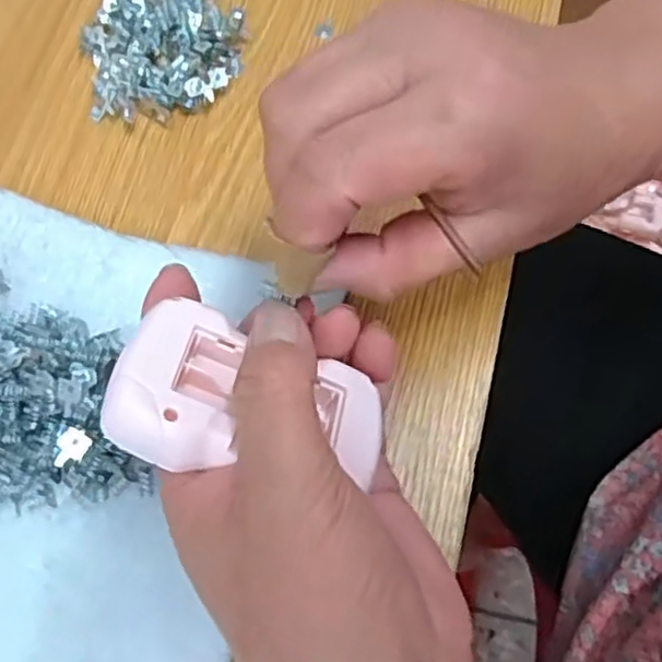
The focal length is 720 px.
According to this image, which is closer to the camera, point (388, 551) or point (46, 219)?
point (388, 551)

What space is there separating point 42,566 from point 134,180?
0.591 feet

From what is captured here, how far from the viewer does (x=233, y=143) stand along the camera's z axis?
0.354m

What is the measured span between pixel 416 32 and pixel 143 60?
210mm

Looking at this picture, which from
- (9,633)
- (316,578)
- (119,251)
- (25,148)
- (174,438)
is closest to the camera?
(316,578)

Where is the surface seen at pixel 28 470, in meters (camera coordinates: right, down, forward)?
(-0.121, 0.056, 0.276)

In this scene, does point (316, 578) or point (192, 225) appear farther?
point (192, 225)

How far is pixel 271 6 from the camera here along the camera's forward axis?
1.257 feet

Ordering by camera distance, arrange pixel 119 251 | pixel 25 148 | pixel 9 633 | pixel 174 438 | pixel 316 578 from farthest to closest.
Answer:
pixel 25 148 > pixel 119 251 > pixel 9 633 > pixel 174 438 > pixel 316 578

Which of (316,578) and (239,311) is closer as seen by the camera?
(316,578)

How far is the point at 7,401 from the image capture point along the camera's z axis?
274 millimetres

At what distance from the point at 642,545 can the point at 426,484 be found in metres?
0.109

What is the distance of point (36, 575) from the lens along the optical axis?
0.888ft

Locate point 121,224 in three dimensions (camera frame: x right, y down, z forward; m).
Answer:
(-0.100, -0.051, 0.331)

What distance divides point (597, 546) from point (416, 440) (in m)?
0.131

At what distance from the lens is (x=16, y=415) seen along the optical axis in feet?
0.900

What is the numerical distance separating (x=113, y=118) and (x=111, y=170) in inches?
1.20

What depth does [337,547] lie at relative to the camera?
7.24 inches

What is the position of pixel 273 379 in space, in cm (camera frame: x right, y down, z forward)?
(-1.7, 1.3, 19.9)

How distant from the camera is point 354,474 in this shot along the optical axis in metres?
0.226

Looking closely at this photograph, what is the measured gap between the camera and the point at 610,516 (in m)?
0.365

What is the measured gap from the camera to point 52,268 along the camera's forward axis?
0.314m

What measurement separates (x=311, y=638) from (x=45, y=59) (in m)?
0.330
